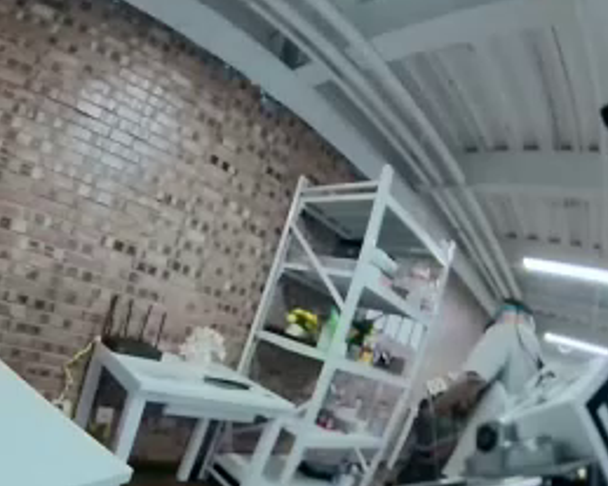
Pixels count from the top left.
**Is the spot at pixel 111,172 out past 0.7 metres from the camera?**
Yes.

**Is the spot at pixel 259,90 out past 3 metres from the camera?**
No.

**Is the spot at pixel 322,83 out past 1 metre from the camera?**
Yes.

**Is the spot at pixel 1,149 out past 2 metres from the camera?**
No.

